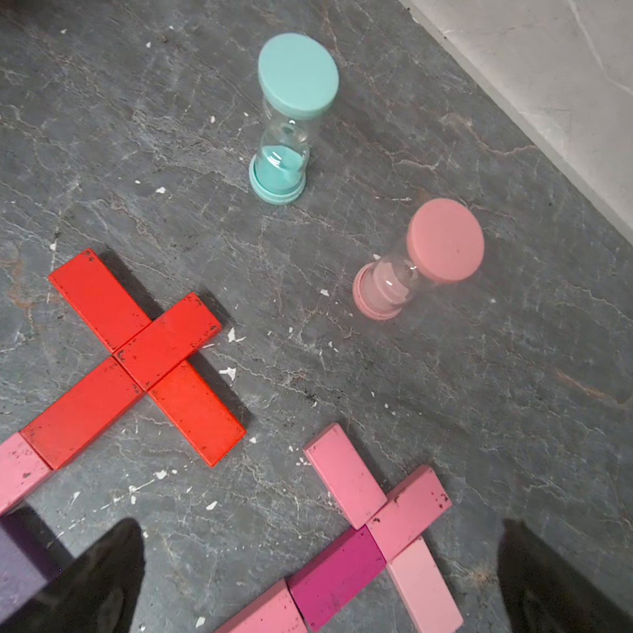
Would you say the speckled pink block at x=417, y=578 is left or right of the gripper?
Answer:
Looks like right.
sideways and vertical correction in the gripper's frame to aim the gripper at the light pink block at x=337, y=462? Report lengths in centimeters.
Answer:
The gripper should go 0.5 cm to the right and 9.6 cm down.
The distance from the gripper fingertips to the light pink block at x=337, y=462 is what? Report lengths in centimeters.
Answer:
approx 15.3 cm
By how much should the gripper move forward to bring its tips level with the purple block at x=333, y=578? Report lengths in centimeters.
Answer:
Still 7.9 cm.
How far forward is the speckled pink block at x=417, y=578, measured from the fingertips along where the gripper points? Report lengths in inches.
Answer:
Approximately 3.4 in.
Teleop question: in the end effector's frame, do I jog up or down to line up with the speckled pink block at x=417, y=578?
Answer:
You'd move down.
